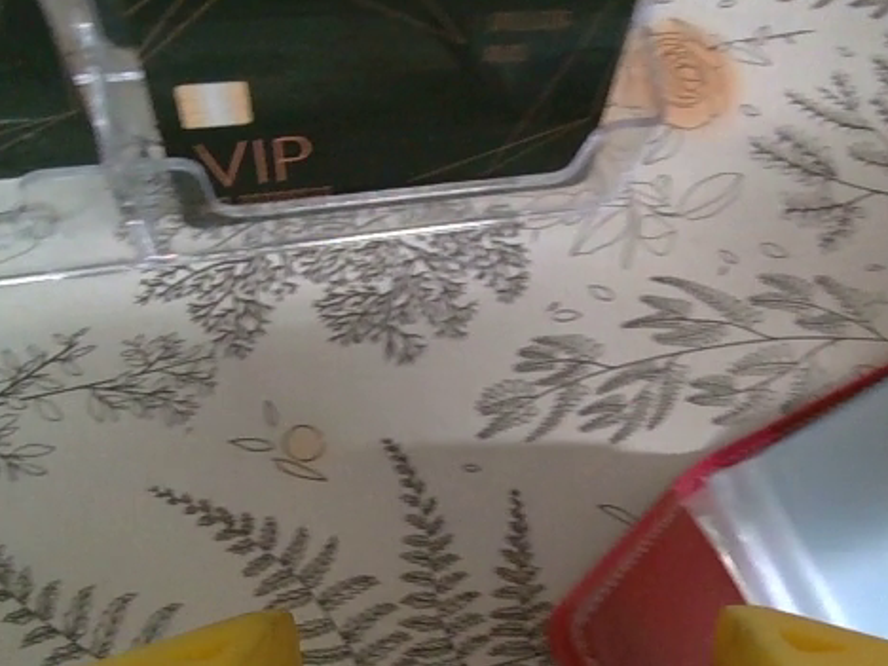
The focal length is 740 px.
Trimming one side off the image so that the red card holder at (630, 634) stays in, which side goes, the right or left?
left

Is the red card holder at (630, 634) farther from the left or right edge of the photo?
left

